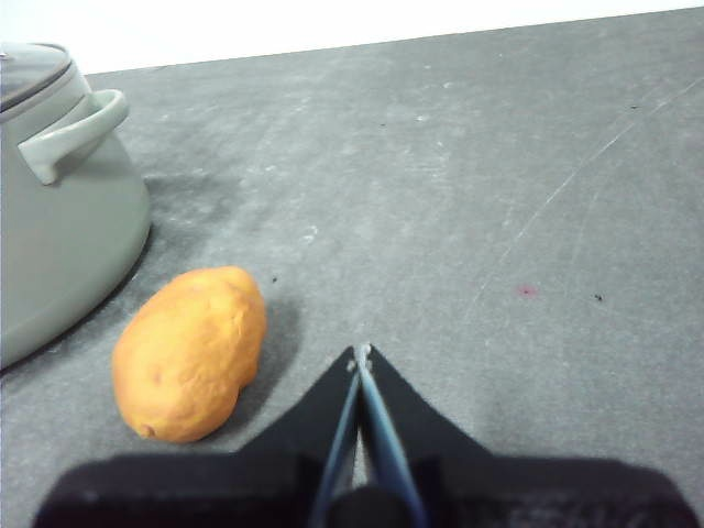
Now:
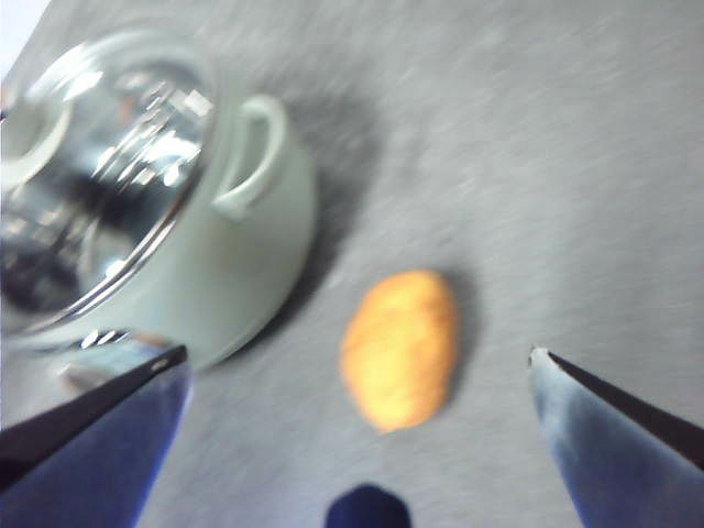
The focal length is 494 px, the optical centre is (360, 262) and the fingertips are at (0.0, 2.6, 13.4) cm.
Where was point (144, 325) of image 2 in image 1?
out of view
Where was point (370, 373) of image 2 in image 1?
[146, 345]
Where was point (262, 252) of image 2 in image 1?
[75, 236]
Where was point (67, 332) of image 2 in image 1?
out of view
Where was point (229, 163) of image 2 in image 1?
[55, 123]
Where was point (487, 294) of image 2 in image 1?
[307, 320]
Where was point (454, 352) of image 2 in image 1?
[258, 352]
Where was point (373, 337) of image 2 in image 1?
[164, 310]
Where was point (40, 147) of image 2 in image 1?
out of view
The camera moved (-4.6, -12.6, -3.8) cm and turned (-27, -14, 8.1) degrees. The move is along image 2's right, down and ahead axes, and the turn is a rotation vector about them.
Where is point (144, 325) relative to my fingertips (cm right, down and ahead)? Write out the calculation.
Same point in image 1: out of view, so can't triangulate
Depth by eye ≈ 29.3 cm
Right of the camera = (x − centre x) × depth ÷ focal length = (144 − 360) × 29.3 ÷ 494 = -12.8 cm
Down from the camera = (y − centre y) × depth ÷ focal length = (325 − 262) × 29.3 ÷ 494 = 3.7 cm
Offset = (right, down, depth) − fingertips = (-12.8, 3.7, 29.3) − (0.0, 2.6, 13.4) = (-12.8, 1.1, 15.9) cm
Would the fingertips close on that exact spot? no
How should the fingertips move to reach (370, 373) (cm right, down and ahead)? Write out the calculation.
Same point in image 1: (146, 345)
Lens distortion: small
Without the rotation = (146, 345) rotated by (27, 14, -8.1) degrees = (273, 129)
Parallax in y = 129 − 373 = -244 px
Pixels from centre = 129 − 262 = -133 px
Depth = (focal length × move down − pixels from centre × move ahead) ÷ parallax = (494 × (-12.6) − (-133) × (-3.8)) ÷ (-244) = (-6224.4 − 505.4) ÷ (-244) = -6729.8 ÷ (-244) = 27.6 cm
Right of the camera = (x − centre x) × depth ÷ focal length = (370 − 360) × 27.6 ÷ 494 = 0.6 cm
Down from the camera = (y − centre y) × depth ÷ focal length = (373 − 262) × 27.6 ÷ 494 = 6.2 cm
Offset = (right, down, depth) − fingertips = (0.6, 6.2, 27.6) − (0.0, 2.6, 13.4) = (0.6, 3.6, 14.2) cm
Would the fingertips close on that exact spot? no
